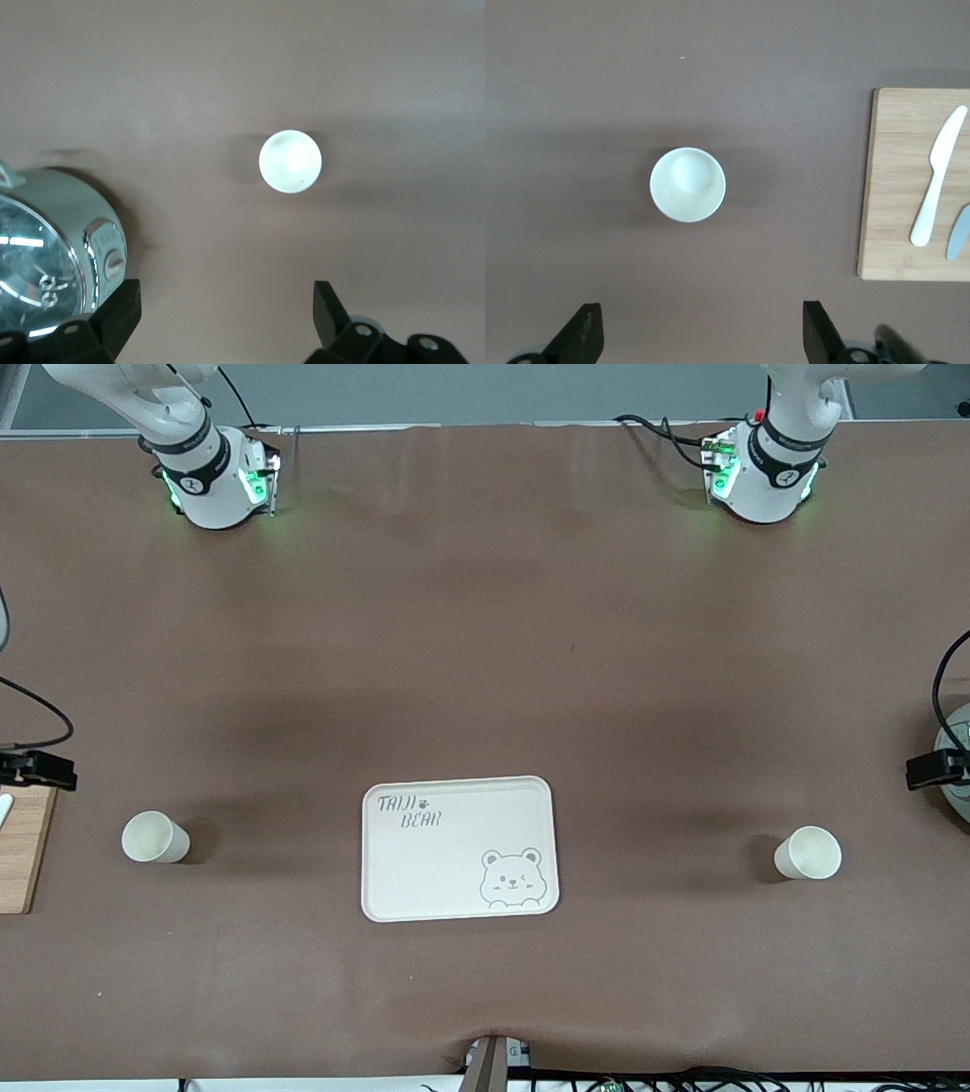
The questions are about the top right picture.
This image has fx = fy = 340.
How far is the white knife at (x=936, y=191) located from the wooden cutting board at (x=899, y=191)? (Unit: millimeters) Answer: 43 millimeters.
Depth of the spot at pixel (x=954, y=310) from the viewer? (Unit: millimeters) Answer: 454 millimeters.
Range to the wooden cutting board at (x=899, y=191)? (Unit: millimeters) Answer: 411 millimeters.
